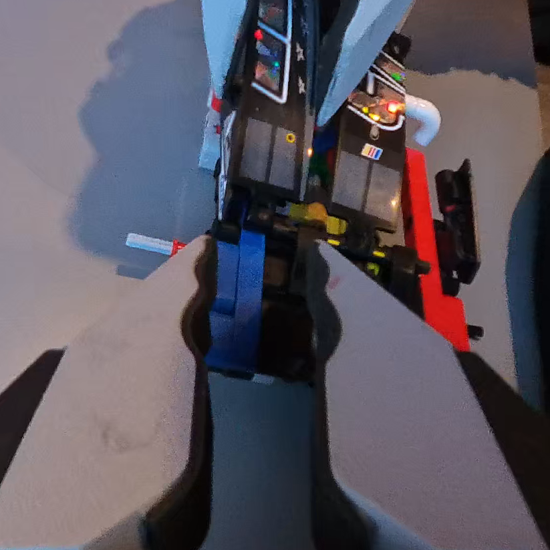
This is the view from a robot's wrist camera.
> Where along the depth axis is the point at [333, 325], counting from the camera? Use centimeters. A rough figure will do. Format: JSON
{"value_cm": 10}
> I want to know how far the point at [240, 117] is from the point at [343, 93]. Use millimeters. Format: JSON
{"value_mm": 35}
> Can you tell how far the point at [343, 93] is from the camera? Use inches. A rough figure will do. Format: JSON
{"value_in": 7}
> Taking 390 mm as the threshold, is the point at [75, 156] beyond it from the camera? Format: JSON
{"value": false}
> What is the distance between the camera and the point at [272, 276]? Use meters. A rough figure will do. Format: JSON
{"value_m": 0.16}
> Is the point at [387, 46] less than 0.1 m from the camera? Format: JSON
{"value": false}
